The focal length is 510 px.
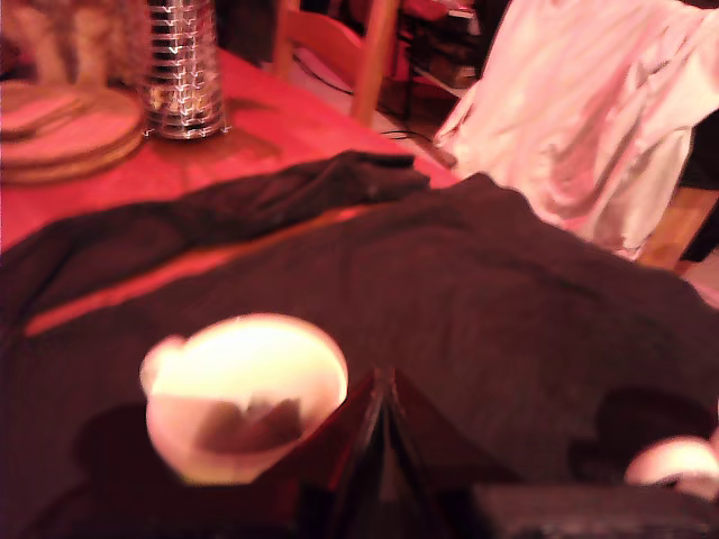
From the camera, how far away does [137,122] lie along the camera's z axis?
1.758 ft

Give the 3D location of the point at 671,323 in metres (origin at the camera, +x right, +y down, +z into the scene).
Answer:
(0.221, 0.036, 0.365)

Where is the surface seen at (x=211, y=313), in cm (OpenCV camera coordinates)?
(-10.6, 2.8, 35.6)

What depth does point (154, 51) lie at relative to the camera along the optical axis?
0.506m

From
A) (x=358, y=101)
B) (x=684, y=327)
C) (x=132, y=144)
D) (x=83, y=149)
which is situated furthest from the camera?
(x=358, y=101)

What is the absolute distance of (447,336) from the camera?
1.142 feet

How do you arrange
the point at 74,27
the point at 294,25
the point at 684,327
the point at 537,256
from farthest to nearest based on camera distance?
1. the point at 294,25
2. the point at 74,27
3. the point at 537,256
4. the point at 684,327

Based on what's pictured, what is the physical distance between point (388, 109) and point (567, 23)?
6.141ft

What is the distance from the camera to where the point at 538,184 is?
2.137ft

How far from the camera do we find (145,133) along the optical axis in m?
0.554

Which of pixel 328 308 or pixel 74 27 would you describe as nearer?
pixel 328 308

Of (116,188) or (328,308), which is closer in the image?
(328,308)

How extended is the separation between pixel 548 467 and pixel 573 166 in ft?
1.405

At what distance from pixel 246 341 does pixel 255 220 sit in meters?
0.181

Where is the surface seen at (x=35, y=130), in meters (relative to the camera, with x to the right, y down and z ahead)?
(-0.307, -0.135, 0.478)

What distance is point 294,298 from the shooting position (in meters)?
0.373

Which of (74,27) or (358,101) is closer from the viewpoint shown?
(74,27)

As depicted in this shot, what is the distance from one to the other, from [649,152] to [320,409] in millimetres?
442

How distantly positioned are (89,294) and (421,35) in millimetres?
2380

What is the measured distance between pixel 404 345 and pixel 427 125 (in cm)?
207.8

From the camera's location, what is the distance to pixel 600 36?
0.564 meters

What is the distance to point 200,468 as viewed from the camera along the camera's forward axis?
0.619 ft

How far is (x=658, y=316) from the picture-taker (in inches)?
14.58
